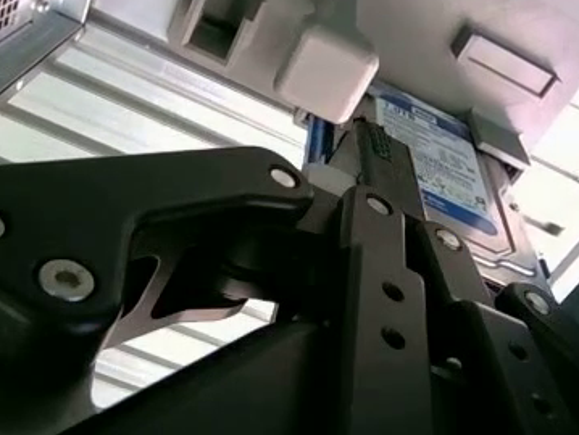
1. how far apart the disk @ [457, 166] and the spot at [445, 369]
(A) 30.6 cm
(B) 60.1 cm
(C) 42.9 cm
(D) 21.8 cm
D
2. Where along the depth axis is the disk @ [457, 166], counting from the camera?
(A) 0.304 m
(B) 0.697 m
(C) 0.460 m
A
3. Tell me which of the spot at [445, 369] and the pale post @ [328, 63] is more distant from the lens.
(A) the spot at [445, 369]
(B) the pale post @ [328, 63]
B
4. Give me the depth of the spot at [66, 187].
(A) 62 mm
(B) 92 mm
B
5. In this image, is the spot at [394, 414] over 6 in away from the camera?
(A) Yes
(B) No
B
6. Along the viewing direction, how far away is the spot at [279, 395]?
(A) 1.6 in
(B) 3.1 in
B
